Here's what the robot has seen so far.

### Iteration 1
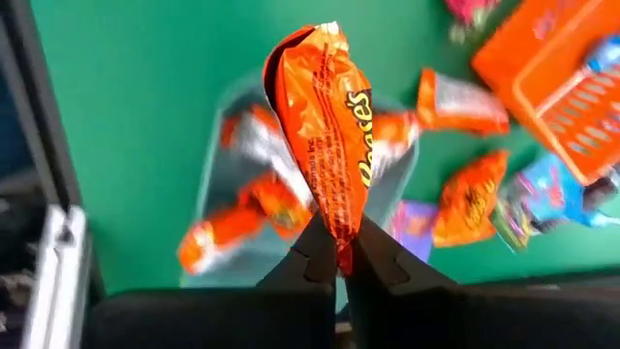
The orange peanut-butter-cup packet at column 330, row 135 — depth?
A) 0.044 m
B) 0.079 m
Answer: B
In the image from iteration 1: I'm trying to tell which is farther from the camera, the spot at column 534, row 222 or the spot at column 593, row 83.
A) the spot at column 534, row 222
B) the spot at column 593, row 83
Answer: A
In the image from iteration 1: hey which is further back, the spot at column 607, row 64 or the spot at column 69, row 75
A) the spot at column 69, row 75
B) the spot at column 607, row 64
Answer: B

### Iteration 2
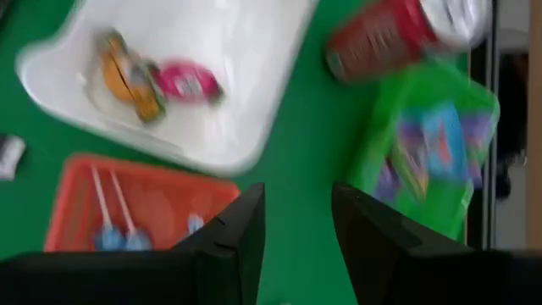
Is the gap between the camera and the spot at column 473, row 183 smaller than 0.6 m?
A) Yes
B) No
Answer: A
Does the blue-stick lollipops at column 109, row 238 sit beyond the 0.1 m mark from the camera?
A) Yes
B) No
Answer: A
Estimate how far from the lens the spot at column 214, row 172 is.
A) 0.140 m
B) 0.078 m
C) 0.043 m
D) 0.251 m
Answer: D

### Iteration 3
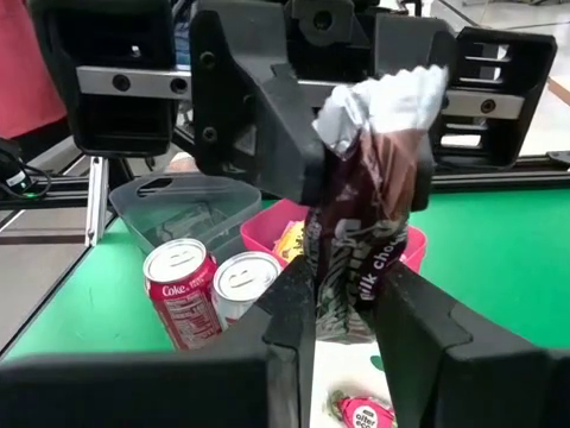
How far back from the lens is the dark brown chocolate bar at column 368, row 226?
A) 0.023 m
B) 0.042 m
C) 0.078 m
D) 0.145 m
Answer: C
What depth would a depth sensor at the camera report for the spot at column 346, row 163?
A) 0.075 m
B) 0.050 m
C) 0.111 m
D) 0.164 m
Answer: A
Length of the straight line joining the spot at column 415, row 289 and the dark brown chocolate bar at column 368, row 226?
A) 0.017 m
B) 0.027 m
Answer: A
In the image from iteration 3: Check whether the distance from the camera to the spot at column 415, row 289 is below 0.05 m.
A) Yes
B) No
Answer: B
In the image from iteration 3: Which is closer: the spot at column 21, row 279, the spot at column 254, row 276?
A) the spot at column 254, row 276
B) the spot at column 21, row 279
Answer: A
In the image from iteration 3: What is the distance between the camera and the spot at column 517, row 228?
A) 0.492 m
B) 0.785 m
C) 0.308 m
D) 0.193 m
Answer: A
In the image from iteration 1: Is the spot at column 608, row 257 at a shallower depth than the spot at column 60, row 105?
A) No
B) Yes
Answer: A
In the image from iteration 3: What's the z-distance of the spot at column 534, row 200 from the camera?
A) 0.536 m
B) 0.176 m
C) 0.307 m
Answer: A
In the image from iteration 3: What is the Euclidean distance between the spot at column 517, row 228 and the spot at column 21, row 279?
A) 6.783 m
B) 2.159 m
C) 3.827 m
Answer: B
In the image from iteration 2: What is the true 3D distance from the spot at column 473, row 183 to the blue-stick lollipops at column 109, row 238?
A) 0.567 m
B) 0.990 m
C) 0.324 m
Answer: C
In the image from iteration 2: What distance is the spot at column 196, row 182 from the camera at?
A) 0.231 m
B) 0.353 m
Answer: A
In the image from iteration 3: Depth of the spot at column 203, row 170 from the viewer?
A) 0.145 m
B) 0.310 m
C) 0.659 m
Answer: A
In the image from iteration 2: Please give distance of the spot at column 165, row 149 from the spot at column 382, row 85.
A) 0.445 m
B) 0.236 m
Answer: B
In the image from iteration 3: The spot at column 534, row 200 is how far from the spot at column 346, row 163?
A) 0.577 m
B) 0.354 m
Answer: A
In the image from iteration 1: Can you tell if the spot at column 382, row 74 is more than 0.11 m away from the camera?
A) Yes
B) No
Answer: A
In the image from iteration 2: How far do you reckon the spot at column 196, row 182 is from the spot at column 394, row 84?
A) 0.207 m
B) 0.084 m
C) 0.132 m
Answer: A
